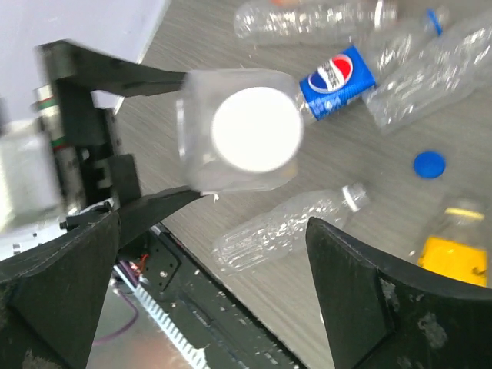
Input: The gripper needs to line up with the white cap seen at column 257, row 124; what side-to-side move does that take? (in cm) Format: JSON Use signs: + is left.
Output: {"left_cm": -2.1}
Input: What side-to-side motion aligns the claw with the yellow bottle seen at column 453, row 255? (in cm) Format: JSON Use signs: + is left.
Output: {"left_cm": -22.3}
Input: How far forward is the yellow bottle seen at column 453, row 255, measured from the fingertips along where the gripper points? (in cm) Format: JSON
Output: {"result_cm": 6.3}
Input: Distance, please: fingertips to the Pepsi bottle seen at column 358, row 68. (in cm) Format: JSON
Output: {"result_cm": 32.0}
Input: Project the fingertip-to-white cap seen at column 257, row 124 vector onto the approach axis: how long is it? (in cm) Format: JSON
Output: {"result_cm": 3.6}
